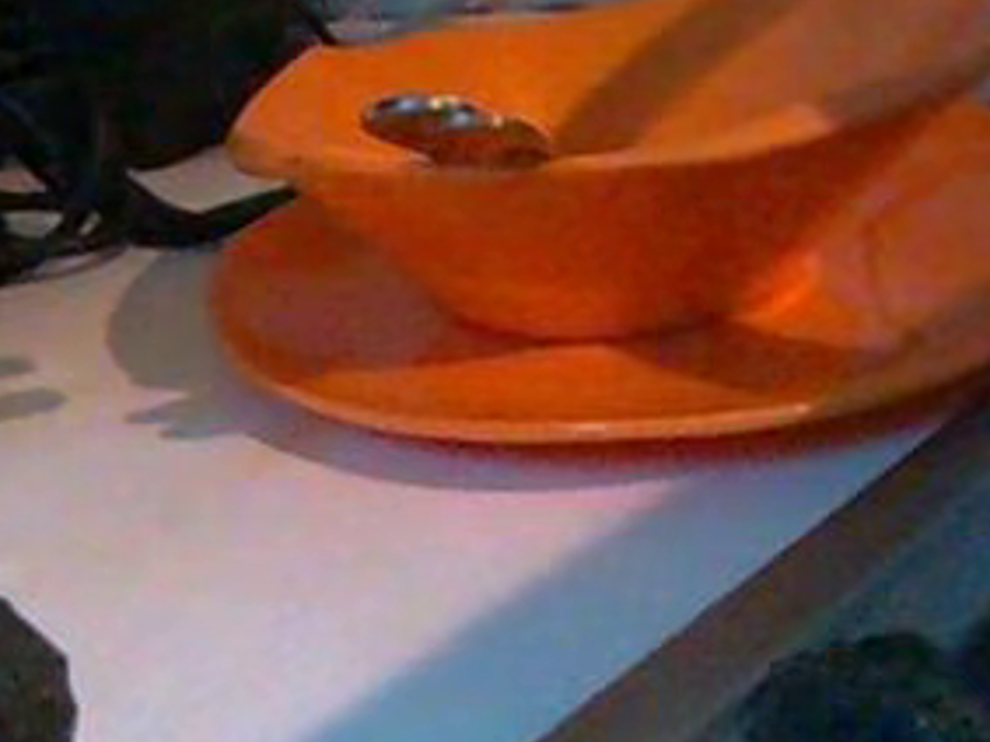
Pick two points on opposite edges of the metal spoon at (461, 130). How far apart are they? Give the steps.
Actual size ≈ 3.1 cm
Edge pixels: (364, 123), (542, 136)
Size in the image = √((542 − 364)² + (136 − 123)²) = 178 px
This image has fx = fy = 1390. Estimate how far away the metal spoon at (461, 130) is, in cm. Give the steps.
Distance = focal length × actual size / size in the image = 1390 × 3.1 / 178 = 24.2 cm
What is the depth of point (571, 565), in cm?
25.3
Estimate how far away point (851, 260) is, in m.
0.33
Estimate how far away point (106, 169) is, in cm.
48.2
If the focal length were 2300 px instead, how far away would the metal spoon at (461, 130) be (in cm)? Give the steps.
Distance = focal length × actual size / size in the image = 2300 × 3.1 / 178 = 40.1 cm
